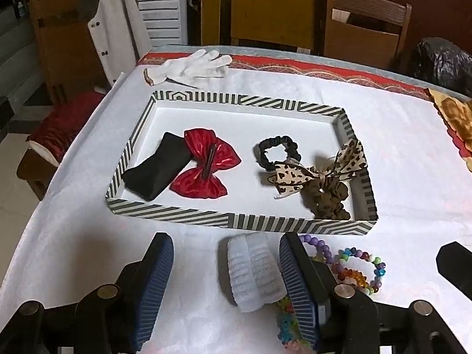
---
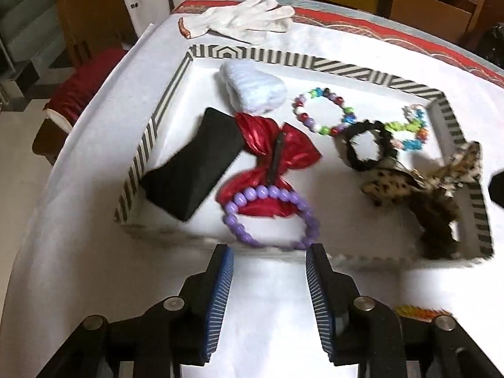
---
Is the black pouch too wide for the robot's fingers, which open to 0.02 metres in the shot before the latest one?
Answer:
yes
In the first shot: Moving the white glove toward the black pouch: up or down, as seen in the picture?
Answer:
down
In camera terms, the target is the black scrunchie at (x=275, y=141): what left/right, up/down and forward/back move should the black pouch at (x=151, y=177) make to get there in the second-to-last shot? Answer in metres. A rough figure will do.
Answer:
right: 0.17, up: 0.05, forward: 0.08
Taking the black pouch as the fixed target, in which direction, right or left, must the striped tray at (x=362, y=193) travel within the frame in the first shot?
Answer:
left
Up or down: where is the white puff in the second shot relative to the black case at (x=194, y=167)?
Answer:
up
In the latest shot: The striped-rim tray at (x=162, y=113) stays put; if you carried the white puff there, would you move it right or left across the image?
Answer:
left
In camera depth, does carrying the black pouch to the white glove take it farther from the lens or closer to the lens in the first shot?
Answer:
farther
